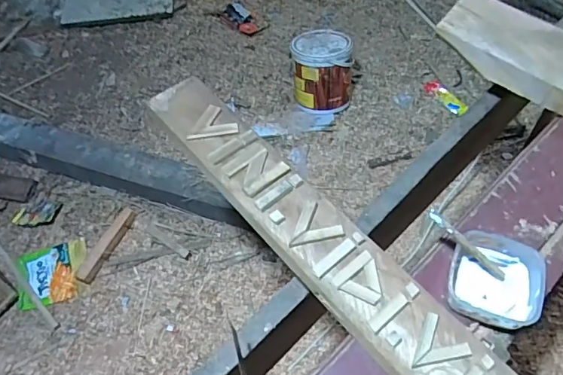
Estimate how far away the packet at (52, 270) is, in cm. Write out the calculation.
Edge pixels: (82, 238), (19, 308)
Physical size ≈ 23.6 cm
Size in pixels = sqrt((82 - 19)^2 + (308 - 238)^2) = 94 px
Focal length ≈ 460 px
Depth = focal length * physical size / size in pixels = 460 * 23.6 / 94 = 115.5 cm
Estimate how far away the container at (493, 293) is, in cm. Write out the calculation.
Edge pixels: (497, 234), (497, 327)
Physical size ≈ 10.1 cm
Size in pixels = 327 - 234 = 93 px
Depth = focal length * physical size / size in pixels = 460 * 10.1 / 93 = 50.0 cm
